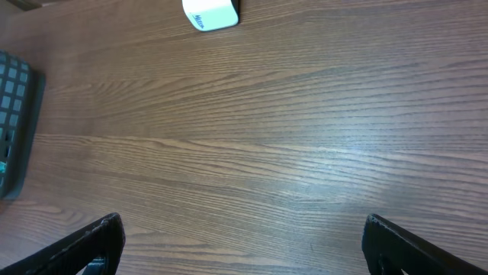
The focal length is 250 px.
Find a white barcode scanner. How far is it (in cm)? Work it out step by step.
Location: (212, 14)
Edge pixels: (187, 15), (238, 15)
Size in the image = 238 - 187 = 51 px
True size ~ 9.0 cm
Distance = focal length * true size / size in the image = 250 * 9.0 / 51 = 44.1 cm
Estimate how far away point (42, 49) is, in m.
0.69
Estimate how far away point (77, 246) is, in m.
0.07
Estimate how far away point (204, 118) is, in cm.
43.6
